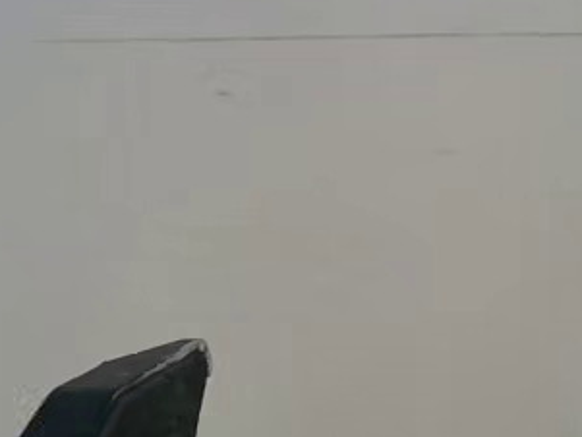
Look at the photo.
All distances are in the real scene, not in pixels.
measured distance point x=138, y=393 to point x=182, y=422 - 0.6 in
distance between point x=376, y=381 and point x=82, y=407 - 5.2 in
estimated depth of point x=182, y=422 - 3.6 in
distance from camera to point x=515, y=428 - 7.2 in
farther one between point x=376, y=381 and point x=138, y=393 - point x=376, y=381
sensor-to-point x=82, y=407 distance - 2.9 in
